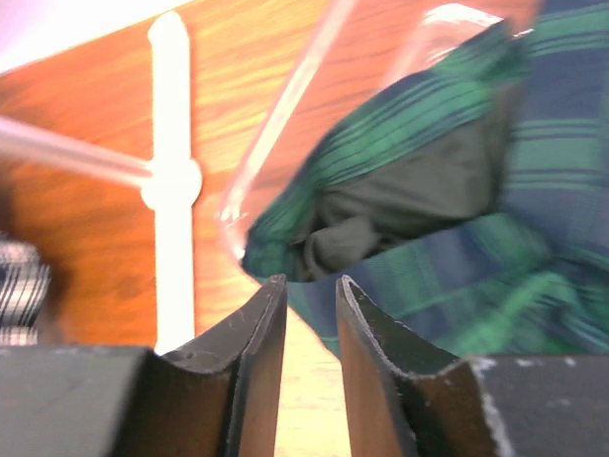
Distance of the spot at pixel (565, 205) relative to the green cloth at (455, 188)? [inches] about 2.6 inches
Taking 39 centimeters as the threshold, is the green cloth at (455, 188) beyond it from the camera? no
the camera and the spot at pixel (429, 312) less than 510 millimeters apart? yes
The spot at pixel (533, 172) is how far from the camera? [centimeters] about 20.9 centimeters
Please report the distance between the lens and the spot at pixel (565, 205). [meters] about 0.200 meters
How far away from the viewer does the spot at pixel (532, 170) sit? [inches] about 8.2 inches
